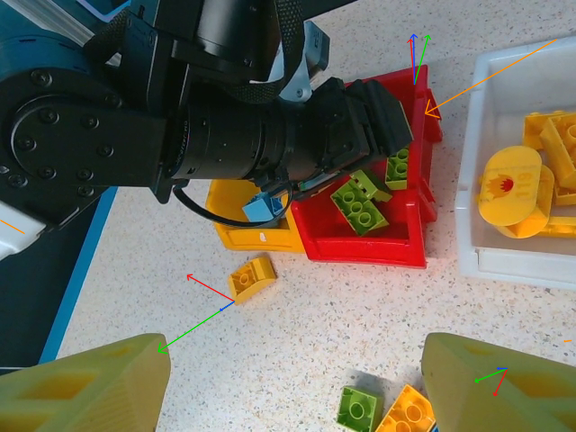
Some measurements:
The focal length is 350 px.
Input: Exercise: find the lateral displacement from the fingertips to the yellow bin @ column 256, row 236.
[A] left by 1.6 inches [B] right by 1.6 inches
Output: A
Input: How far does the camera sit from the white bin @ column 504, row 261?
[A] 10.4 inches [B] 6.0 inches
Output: A
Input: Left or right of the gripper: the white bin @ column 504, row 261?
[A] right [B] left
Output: A
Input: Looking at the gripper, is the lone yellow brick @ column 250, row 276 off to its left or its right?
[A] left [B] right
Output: A
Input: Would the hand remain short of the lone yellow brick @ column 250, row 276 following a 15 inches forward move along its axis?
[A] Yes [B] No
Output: B
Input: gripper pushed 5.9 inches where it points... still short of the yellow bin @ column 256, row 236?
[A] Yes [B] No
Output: A
